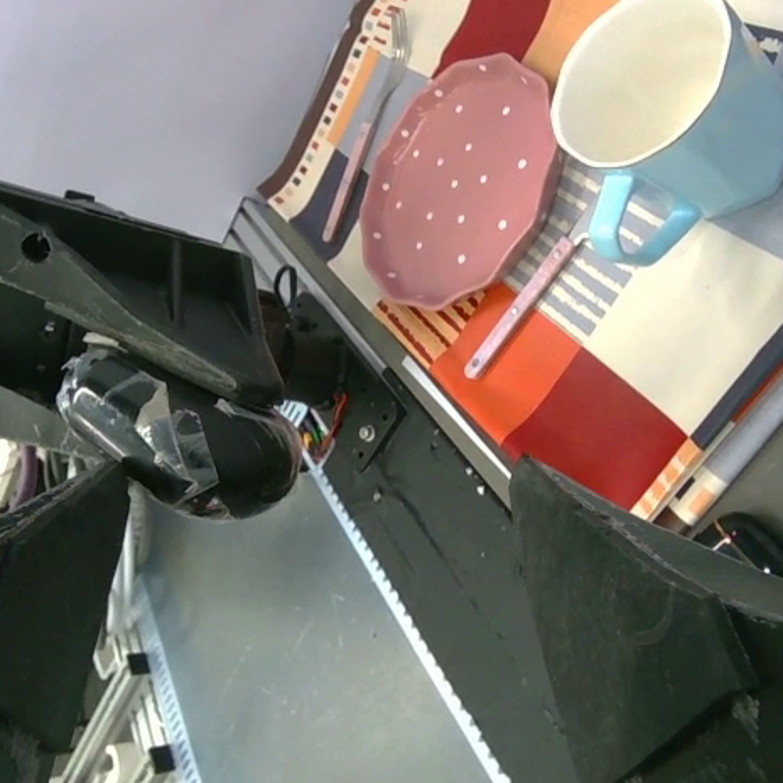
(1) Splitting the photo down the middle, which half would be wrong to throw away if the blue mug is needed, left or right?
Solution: Right
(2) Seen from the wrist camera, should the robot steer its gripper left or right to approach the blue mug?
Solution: Right
